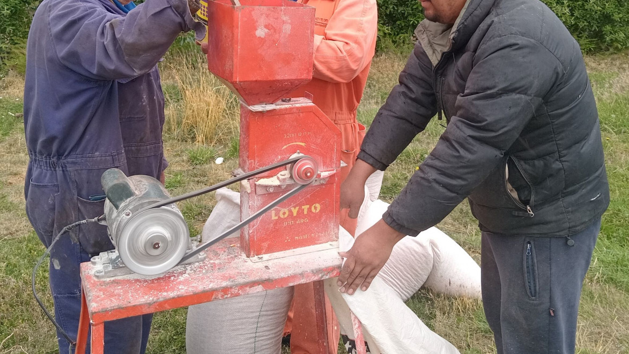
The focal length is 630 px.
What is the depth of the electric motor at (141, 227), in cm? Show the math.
Edge pixels: (114, 168), (167, 270)
Real span ≈ 35.1 cm
Span in the image = √((167 - 114)² + (270 - 168)²) = 115 px
Distance from the camera = focal length × real span / span in the image = 630 × 35.1 / 115 = 192.3 cm
